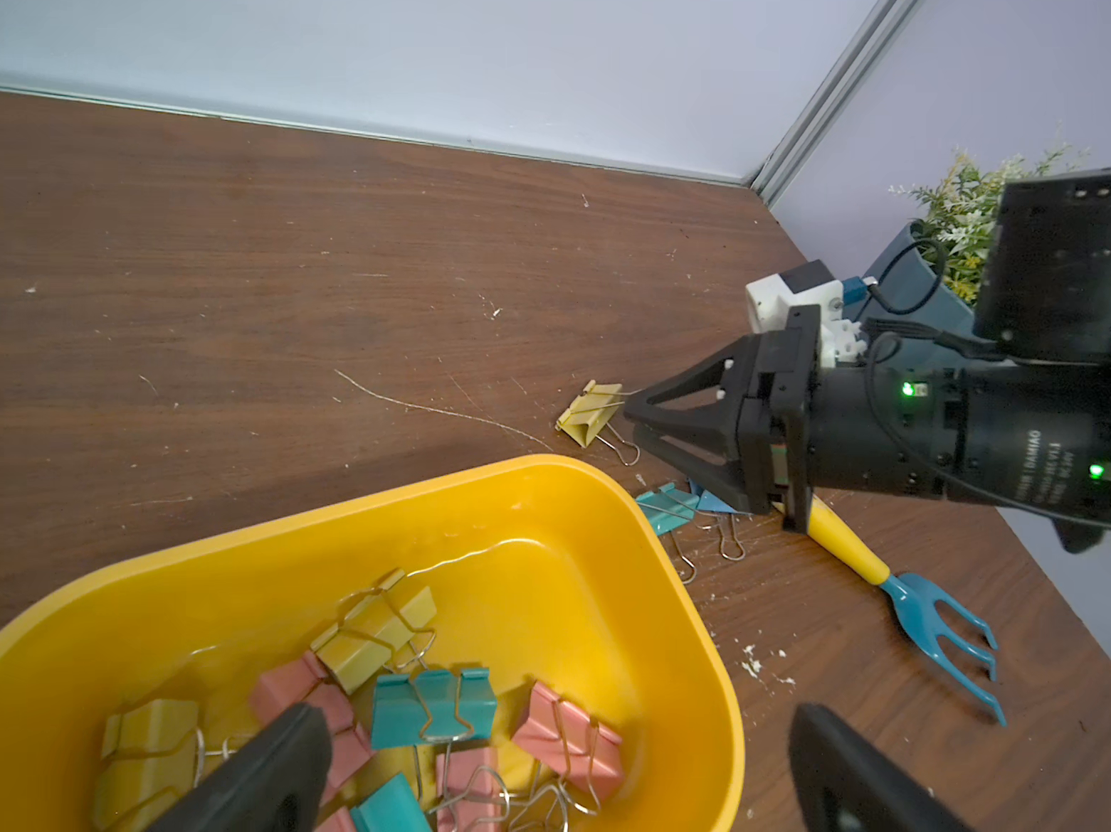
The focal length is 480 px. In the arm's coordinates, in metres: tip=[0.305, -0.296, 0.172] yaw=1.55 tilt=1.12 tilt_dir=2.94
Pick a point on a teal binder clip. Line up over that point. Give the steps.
Teal binder clip: pixel (434, 705)
Going straight down, the gripper lands at: (433, 761)
Gap right in the image ≈ -0.004 m
Gap up in the image ≈ 0.018 m
Image right, in the arm's axes = (cos(yaw), sin(yaw)) = (cos(1.55), sin(1.55)) = (0.021, 1.000)
Image up, in the arm's axes = (-sin(yaw), cos(yaw)) = (-1.000, 0.021)
Move = gap right × image right + gap up × image up = -0.004 × (0.021, 1.000) + 0.018 × (-1.000, 0.021) = (-0.018, -0.004) m
Target = tip + move = (0.305, -0.296) + (-0.018, -0.004) = (0.287, -0.300) m
Distance to move = √((-0.018)² + (-0.004)²) = 0.018 m
Lined up before the move (within 0.02 m)? 0.018 < 0.02, so yes
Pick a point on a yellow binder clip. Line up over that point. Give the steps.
Yellow binder clip: pixel (581, 421)
Going straight down, the gripper lands at: (433, 761)
Gap right in the image ≈ 0.074 m
Gap up in the image ≈ 0.187 m
Image right, in the arm's axes = (cos(yaw), sin(yaw)) = (cos(1.55), sin(1.55)) = (0.021, 1.000)
Image up, in the arm's axes = (-sin(yaw), cos(yaw)) = (-1.000, 0.021)
Move = gap right × image right + gap up × image up = 0.074 × (0.021, 1.000) + 0.187 × (-1.000, 0.021) = (-0.185, 0.078) m
Target = tip + move = (0.305, -0.296) + (-0.185, 0.078) = (0.120, -0.218) m
Distance to move = √((-0.185)² + 0.078²) = 0.201 m
Lined up before the move (within 0.02 m)? 0.201 ≥ 0.02, so no
